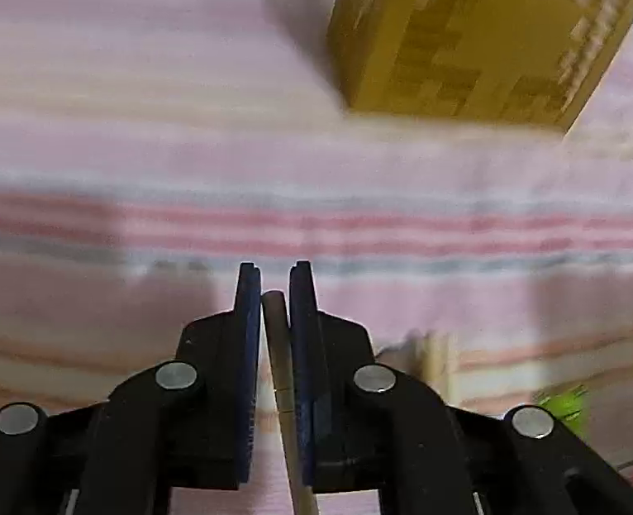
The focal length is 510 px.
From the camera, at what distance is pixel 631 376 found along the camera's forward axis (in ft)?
0.685

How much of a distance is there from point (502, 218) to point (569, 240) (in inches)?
1.61

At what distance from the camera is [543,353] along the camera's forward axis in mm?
206

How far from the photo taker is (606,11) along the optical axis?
213 mm

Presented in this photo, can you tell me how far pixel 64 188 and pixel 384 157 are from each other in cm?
14.8

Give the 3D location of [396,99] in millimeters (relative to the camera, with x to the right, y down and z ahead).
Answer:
(42, -79, 250)

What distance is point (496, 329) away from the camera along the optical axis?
208 mm

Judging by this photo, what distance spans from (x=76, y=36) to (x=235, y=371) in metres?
0.240

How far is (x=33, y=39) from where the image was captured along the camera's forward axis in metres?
0.229

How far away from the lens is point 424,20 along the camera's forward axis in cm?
21.0

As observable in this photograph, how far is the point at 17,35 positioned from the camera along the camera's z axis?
0.228 meters

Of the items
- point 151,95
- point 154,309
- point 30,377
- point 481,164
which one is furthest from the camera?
point 481,164

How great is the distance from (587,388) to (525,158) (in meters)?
0.131

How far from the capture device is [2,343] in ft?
0.521

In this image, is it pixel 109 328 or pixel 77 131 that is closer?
pixel 109 328

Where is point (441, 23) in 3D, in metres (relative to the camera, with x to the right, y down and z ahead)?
(0.060, -0.105, 0.212)

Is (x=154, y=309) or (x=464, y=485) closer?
(x=464, y=485)

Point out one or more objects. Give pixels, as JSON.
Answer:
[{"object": "green frog-headed utensil", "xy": [563, 406]}]
